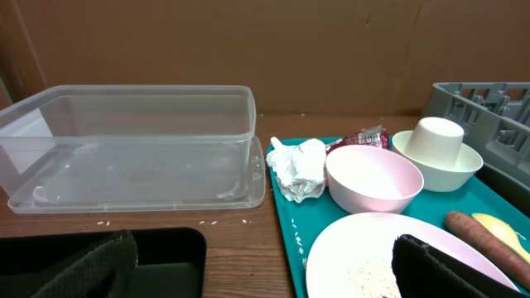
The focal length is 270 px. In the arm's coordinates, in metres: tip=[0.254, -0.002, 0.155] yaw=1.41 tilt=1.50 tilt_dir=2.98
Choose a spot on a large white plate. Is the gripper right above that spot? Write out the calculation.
Large white plate: at (359, 237)
Where the gripper would land: below the image
Error right in the image ~ 0.110 m
Error up in the image ~ 0.141 m
Image right, in the arm's axes = (cos(yaw), sin(yaw)) = (cos(1.41), sin(1.41)) = (0.160, 0.987)
Image up, in the arm's axes = (-sin(yaw), cos(yaw)) = (-0.987, 0.160)
Move = error right * image right + error up * image up = 0.110 * (0.160, 0.987) + 0.141 * (-0.987, 0.160) = (-0.122, 0.131) m
New position = tip + move = (0.254, -0.002) + (-0.122, 0.131) = (0.132, 0.129) m
Distance to move = sqrt((-0.122)**2 + 0.131**2) = 0.179 m
Lined up (within 0.02 m)? 0.179 >= 0.02, so no
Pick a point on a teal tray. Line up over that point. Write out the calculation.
Teal tray: at (306, 218)
Where the gripper would land: below the image
Error right in the image ~ 0.057 m
Error up in the image ~ 0.178 m
Image right, in the arm's axes = (cos(yaw), sin(yaw)) = (cos(1.41), sin(1.41)) = (0.160, 0.987)
Image up, in the arm's axes = (-sin(yaw), cos(yaw)) = (-0.987, 0.160)
Move = error right * image right + error up * image up = 0.057 * (0.160, 0.987) + 0.178 * (-0.987, 0.160) = (-0.167, 0.085) m
New position = tip + move = (0.254, -0.002) + (-0.167, 0.085) = (0.087, 0.083) m
Distance to move = sqrt((-0.167)**2 + 0.085**2) = 0.187 m
Lined up before moving (within 0.02 m)? 0.187 >= 0.02, so no
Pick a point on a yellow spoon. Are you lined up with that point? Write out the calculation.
Yellow spoon: at (498, 227)
Where the gripper would land: below the image
Error right in the image ~ 0.275 m
Error up in the image ~ 0.158 m
Image right, in the arm's axes = (cos(yaw), sin(yaw)) = (cos(1.41), sin(1.41)) = (0.160, 0.987)
Image up, in the arm's axes = (-sin(yaw), cos(yaw)) = (-0.987, 0.160)
Move = error right * image right + error up * image up = 0.275 * (0.160, 0.987) + 0.158 * (-0.987, 0.160) = (-0.112, 0.297) m
New position = tip + move = (0.254, -0.002) + (-0.112, 0.297) = (0.142, 0.295) m
Distance to move = sqrt((-0.112)**2 + 0.297**2) = 0.317 m
Lined up (within 0.02 m)? 0.317 >= 0.02, so no
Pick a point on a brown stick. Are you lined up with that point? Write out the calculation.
Brown stick: at (466, 228)
Where the gripper would land: below the image
Error right in the image ~ 0.228 m
Error up in the image ~ 0.147 m
Image right, in the arm's axes = (cos(yaw), sin(yaw)) = (cos(1.41), sin(1.41)) = (0.160, 0.987)
Image up, in the arm's axes = (-sin(yaw), cos(yaw)) = (-0.987, 0.160)
Move = error right * image right + error up * image up = 0.228 * (0.160, 0.987) + 0.147 * (-0.987, 0.160) = (-0.109, 0.249) m
New position = tip + move = (0.254, -0.002) + (-0.109, 0.249) = (0.145, 0.247) m
Distance to move = sqrt((-0.109)**2 + 0.249**2) = 0.272 m
Lined up (within 0.02 m)? 0.272 >= 0.02, so no
